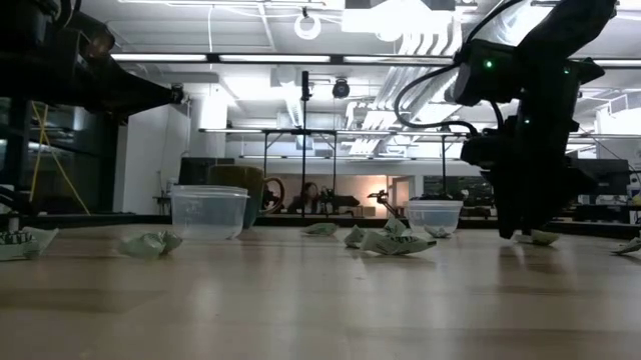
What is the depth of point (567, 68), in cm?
36.0
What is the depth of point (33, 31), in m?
0.391
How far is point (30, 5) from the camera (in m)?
0.387
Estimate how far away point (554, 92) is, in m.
0.362
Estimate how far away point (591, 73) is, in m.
0.369
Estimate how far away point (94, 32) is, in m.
0.398
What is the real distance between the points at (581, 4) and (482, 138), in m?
0.171
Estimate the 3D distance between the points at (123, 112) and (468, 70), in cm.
43.9
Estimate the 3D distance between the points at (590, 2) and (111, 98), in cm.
55.8
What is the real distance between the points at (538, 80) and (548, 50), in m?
0.044
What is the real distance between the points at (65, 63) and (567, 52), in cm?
54.1
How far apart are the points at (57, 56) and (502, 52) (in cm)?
48.1
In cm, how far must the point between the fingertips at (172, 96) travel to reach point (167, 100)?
1.4
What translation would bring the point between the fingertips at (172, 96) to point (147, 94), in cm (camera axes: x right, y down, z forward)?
-1.9, 0.5, -2.8
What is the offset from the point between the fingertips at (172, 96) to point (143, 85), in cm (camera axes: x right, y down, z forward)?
-2.3, -0.6, -3.0
